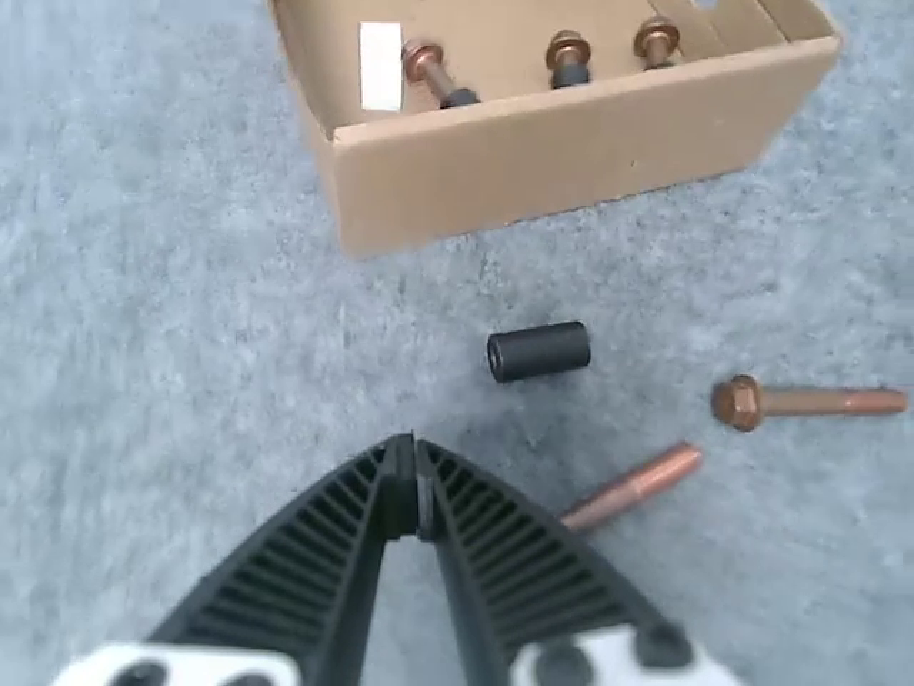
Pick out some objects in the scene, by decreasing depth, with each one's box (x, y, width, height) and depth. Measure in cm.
copper bolt: [633, 14, 47, 56]; 29.8 cm
copper bolt: [546, 30, 45, 41]; 28.6 cm
copper bolt: [401, 39, 77, 70]; 27.9 cm
black cylinder: [487, 322, 104, 61]; 22.9 cm
copper bolt: [713, 374, 195, 58]; 22.8 cm
copper bolt: [560, 443, 141, 90]; 22.4 cm
cardboard box: [270, 0, 571, 256]; 21.8 cm

